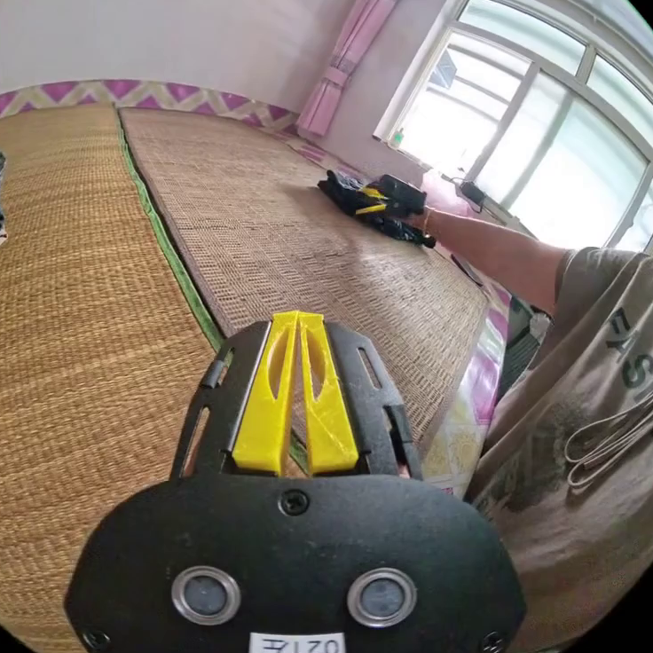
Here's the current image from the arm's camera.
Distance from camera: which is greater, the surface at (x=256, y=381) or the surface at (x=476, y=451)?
It would be the surface at (x=476, y=451).
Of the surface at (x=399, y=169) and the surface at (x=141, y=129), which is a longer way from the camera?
It's the surface at (x=399, y=169).
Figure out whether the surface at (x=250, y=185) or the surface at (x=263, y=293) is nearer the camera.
It looks like the surface at (x=263, y=293) is nearer.
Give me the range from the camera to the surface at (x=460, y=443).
The surface at (x=460, y=443) sits about 39.0cm away.
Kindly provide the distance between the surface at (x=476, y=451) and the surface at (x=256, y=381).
Close to 49.3cm.
